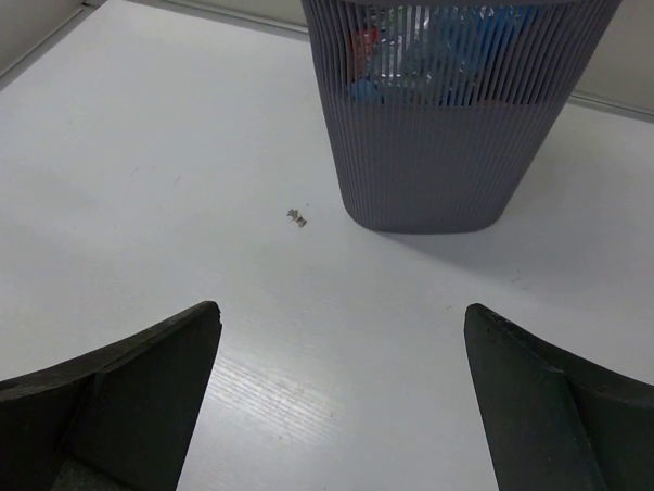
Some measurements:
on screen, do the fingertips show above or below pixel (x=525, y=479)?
The fingertips appear above pixel (x=525, y=479) in the picture.
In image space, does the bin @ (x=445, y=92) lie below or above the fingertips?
The bin @ (x=445, y=92) appears above the fingertips in the image.
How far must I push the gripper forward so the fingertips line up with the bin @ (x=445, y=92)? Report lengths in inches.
Approx. 7.7 inches.
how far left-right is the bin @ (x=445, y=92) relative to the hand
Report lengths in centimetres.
Estimate: 6.6 centimetres to the right.
